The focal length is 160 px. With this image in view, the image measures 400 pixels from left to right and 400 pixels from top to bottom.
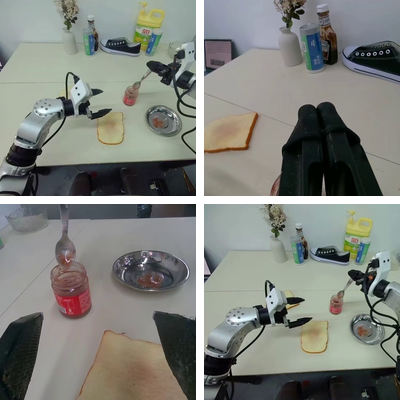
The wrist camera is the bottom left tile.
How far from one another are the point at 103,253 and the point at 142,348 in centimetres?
29.2

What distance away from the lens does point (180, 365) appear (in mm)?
76

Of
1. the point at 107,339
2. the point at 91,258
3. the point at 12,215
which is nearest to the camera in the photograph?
the point at 107,339

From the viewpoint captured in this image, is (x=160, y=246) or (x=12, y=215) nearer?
(x=160, y=246)

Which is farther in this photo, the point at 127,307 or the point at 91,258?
the point at 91,258

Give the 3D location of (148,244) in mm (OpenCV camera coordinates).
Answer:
(136, -153, 442)

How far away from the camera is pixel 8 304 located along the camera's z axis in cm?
30.6

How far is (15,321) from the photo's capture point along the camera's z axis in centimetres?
7.6

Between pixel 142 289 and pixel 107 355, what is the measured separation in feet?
0.451

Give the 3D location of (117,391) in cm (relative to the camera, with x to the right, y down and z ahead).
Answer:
(2.1, 9.6, 17.2)

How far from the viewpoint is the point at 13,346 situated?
0.196 ft

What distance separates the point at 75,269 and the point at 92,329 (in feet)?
0.307

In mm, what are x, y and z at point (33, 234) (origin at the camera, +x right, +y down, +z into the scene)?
(-245, -255, 590)

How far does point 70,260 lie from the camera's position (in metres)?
0.214

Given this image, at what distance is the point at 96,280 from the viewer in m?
0.339

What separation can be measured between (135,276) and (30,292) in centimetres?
21.8

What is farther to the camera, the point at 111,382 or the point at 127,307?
the point at 127,307

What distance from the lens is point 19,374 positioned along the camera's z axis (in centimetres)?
6.3

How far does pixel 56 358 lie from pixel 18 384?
16.2 centimetres

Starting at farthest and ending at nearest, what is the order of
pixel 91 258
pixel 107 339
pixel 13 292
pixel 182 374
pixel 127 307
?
pixel 91 258 → pixel 13 292 → pixel 127 307 → pixel 107 339 → pixel 182 374

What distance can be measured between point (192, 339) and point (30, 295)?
307 mm

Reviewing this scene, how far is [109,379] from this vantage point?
181 millimetres

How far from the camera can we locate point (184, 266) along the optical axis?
12.27 inches
